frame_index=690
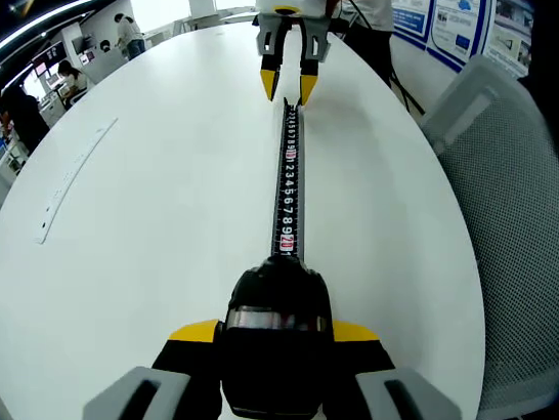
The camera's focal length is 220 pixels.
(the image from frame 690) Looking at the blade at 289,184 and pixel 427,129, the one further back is pixel 427,129.
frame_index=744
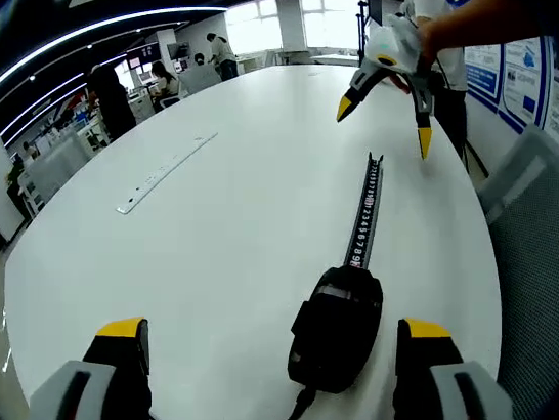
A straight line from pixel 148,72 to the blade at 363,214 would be 147.8 in long.
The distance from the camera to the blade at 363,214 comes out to 9.6 in.
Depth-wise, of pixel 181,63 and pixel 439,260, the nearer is pixel 439,260.
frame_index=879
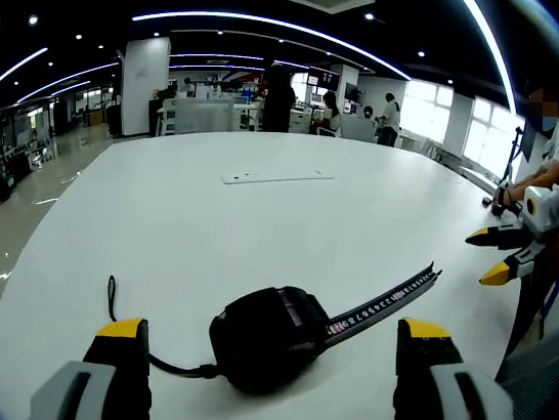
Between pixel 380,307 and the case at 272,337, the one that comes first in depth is the case at 272,337.
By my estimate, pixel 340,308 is 8.5 in from the camera.
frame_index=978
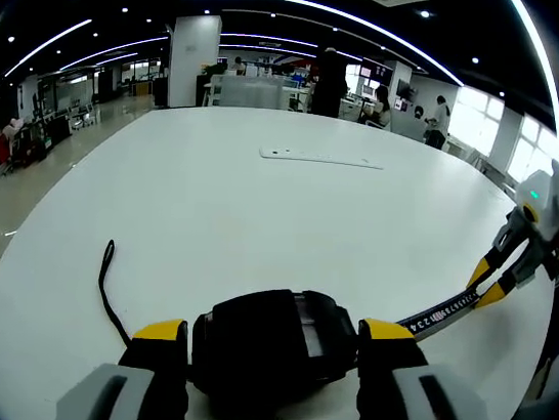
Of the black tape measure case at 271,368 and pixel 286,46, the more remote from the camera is pixel 286,46.
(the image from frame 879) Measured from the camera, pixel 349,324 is 7.5 in away.
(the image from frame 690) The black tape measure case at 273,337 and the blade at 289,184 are 5.9 in apart.
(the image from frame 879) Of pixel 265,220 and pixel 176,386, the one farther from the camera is pixel 265,220.
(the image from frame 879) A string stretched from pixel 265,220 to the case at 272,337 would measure 10.0 in.
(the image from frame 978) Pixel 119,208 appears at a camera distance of 9.2 in.
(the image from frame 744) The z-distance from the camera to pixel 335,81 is 36.5 in.
